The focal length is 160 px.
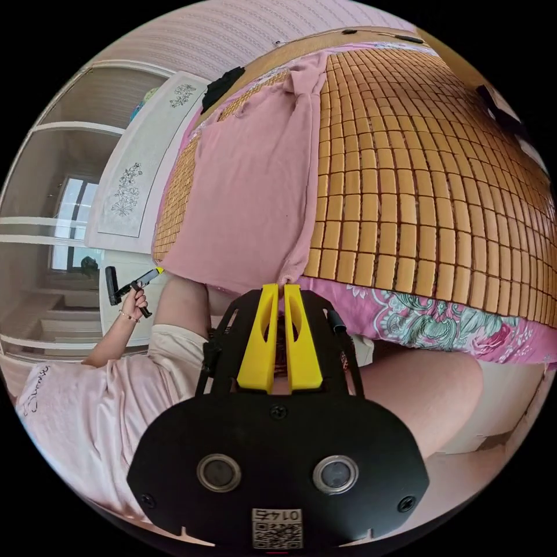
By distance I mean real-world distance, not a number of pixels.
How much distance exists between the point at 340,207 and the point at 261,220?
0.137 meters

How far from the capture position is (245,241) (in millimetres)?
291

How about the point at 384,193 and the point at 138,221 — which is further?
the point at 138,221

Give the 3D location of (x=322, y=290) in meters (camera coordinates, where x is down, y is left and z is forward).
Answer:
(0.009, -0.059, 0.215)

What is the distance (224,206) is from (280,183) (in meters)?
0.149

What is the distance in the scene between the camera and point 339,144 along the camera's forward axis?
0.194 metres

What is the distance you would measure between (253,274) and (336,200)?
0.177 metres

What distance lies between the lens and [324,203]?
0.211 m

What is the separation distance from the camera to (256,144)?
0.293 meters

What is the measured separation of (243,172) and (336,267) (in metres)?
0.291

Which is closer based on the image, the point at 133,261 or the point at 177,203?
the point at 177,203

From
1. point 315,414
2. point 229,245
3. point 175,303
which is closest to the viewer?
point 315,414

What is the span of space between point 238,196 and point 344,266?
10.27 inches

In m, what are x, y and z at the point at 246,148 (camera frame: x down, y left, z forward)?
(-0.329, 0.079, 0.309)

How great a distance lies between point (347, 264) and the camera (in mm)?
192

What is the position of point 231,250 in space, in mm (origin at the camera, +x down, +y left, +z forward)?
(-69, 96, 314)

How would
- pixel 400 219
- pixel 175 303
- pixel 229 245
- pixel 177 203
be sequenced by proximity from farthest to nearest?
pixel 177 203
pixel 175 303
pixel 229 245
pixel 400 219

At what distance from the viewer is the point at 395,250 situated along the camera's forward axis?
0.516 ft

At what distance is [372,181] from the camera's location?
0.555ft

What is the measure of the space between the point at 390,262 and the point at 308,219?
0.120 metres

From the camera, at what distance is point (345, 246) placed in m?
0.193

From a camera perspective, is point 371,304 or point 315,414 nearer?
point 315,414

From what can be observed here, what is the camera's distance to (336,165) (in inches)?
7.84
